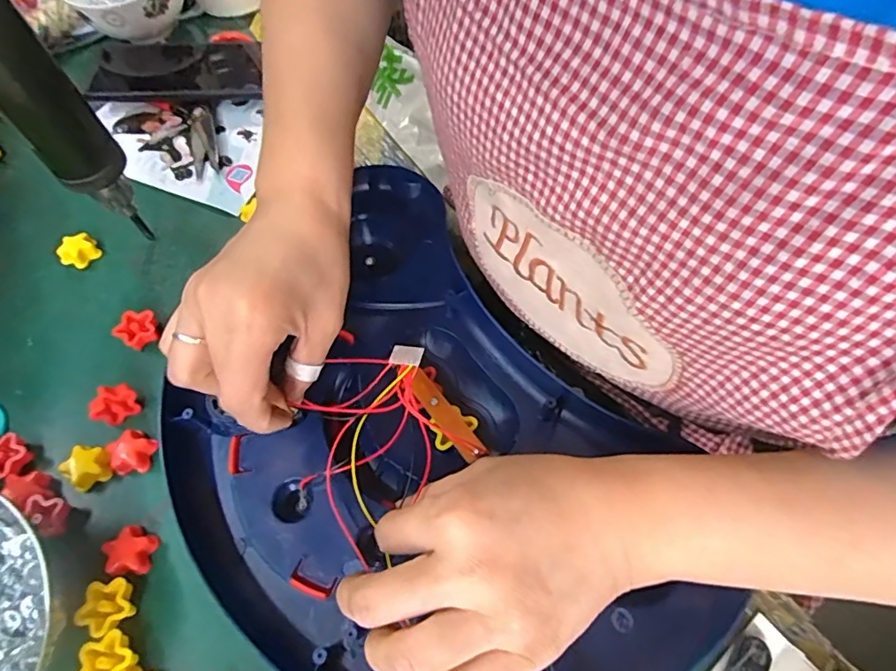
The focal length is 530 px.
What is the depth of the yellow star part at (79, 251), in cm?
39.4
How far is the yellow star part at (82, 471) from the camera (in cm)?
31.4
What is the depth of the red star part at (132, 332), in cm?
36.1
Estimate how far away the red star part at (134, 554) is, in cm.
29.1
